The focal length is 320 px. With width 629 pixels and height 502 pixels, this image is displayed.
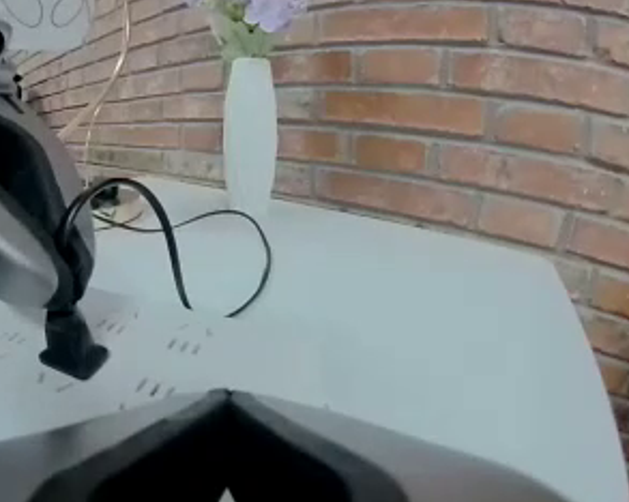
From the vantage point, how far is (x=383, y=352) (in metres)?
0.219

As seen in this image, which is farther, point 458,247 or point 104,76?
point 104,76

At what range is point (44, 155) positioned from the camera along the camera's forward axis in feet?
0.378

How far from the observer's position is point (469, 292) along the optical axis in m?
0.307

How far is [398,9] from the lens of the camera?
0.388 meters

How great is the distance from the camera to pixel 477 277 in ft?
1.105

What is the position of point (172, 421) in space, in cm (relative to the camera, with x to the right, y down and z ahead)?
(-3.9, 5.1, 8.3)

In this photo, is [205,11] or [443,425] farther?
[205,11]

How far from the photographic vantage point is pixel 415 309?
0.273 meters

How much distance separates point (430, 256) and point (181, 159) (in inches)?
20.77

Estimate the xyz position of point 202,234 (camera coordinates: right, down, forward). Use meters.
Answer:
(-0.132, -0.019, 0.372)

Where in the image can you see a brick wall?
(569, 97)

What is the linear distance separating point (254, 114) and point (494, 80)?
12.12 inches

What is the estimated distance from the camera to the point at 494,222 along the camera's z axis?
426 millimetres

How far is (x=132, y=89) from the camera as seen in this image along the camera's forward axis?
0.643 m

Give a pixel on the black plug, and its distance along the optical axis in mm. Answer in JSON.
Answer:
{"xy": [69, 346], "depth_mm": 109}

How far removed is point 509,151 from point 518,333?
9.88 inches

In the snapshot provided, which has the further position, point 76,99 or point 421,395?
point 76,99

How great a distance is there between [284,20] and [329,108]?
0.524ft
